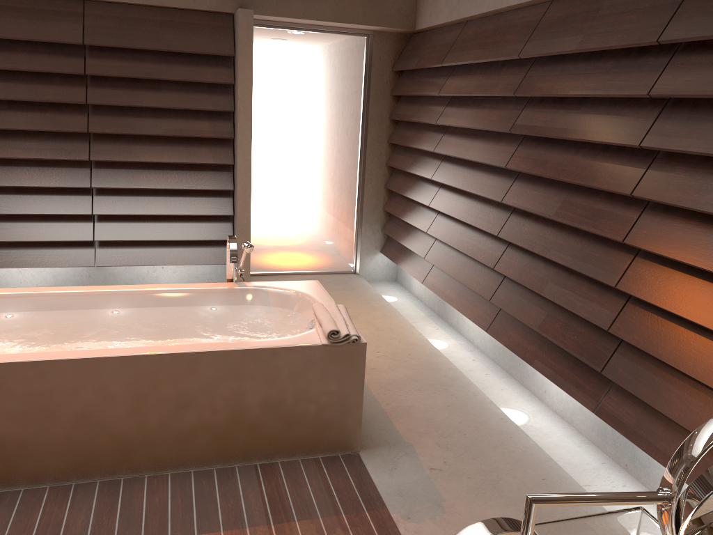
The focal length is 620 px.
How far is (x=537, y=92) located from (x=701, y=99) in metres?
0.92

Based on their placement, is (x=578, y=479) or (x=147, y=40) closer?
(x=578, y=479)

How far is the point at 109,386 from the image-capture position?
226cm

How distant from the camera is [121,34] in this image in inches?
163

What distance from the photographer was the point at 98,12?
414 cm

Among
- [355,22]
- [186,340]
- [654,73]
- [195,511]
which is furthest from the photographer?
[355,22]

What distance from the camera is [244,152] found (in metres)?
4.35

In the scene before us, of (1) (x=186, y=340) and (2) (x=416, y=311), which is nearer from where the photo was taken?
(1) (x=186, y=340)

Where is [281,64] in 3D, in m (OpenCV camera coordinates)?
(-0.58, -1.57, 4.78)

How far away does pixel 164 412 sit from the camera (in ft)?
7.69

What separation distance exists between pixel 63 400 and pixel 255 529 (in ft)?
2.72

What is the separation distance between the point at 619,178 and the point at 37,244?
3.81 m

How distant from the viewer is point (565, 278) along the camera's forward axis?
2.93 meters

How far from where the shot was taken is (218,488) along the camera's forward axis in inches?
91.5

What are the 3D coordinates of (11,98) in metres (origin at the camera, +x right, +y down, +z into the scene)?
(-2.25, -1.10, 4.02)

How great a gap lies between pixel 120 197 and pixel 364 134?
197 centimetres

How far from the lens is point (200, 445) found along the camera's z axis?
242cm

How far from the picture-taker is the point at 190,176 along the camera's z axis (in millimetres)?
4508

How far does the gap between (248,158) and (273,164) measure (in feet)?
1.97

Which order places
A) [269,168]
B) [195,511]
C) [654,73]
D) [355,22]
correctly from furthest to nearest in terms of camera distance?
[269,168]
[355,22]
[654,73]
[195,511]

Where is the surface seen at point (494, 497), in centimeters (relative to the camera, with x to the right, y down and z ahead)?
(53, 88, 237)

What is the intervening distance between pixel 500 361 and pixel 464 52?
1922 mm

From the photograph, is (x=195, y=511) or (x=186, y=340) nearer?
(x=195, y=511)
